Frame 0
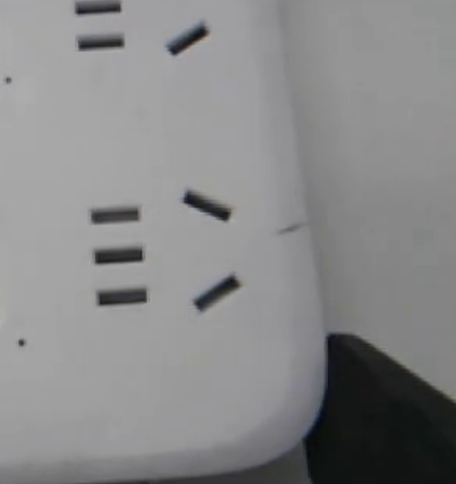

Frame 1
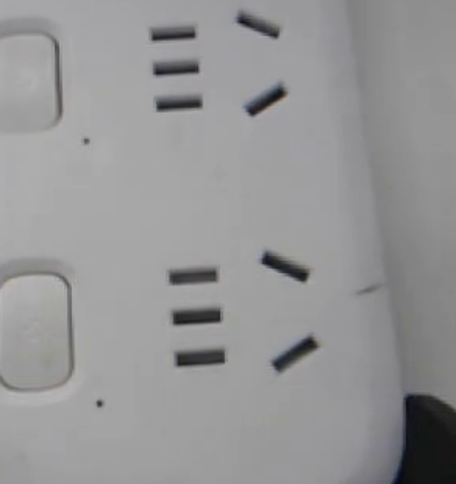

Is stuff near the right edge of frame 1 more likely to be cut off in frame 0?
no
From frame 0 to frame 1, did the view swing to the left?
yes
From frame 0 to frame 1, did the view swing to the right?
no
